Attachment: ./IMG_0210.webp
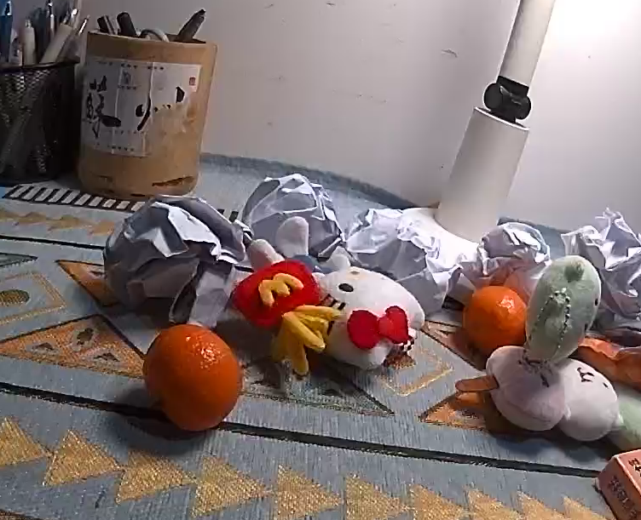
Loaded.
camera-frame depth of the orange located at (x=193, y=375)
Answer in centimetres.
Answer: From the look of it, the orange located at (x=193, y=375) is 17.2 cm from the camera.
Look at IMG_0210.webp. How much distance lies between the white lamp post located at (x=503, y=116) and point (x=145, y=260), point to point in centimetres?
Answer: The estimated distance from point (x=145, y=260) to the white lamp post located at (x=503, y=116) is 28.7 cm.
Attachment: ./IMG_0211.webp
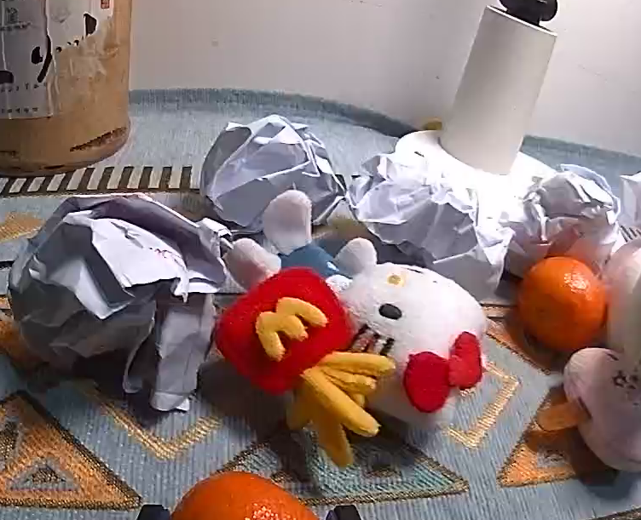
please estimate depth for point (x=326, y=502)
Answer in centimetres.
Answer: The camera sees point (x=326, y=502) at a depth of 13.7 cm.
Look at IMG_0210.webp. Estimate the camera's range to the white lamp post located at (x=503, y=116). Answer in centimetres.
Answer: The camera sees the white lamp post located at (x=503, y=116) at a depth of 37.6 cm.
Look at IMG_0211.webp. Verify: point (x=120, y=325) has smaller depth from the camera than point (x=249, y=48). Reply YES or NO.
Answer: YES
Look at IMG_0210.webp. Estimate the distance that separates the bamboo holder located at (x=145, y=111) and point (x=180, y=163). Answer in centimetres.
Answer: Between the bamboo holder located at (x=145, y=111) and point (x=180, y=163), the distance is 5.1 cm.
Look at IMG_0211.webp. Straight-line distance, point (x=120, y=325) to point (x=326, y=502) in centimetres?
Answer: distance from point (x=120, y=325) to point (x=326, y=502) is roughly 7.7 cm
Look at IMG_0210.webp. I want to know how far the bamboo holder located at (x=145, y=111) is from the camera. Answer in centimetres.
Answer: The distance between the lens and the bamboo holder located at (x=145, y=111) is 34.0 cm.
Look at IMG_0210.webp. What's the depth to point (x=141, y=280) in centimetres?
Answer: The camera's distance to point (x=141, y=280) comes out to 23.0 cm.
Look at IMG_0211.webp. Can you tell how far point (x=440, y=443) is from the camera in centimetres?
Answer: The camera's distance to point (x=440, y=443) comes out to 16.3 cm.
